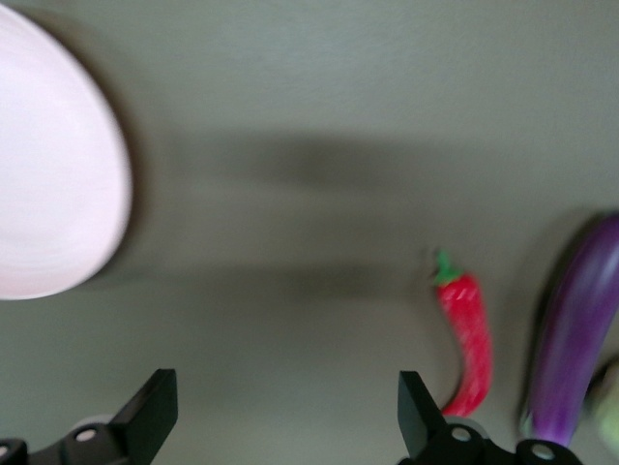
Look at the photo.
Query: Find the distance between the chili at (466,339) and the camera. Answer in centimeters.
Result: Around 29.4 centimeters
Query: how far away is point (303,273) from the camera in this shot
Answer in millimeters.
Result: Around 294 millimeters
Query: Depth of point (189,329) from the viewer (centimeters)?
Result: Around 31.4 centimeters
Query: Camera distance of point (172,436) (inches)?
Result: Around 14.1 inches
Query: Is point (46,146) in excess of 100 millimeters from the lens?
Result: Yes
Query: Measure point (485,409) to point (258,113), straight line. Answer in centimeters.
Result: Around 31.9 centimeters
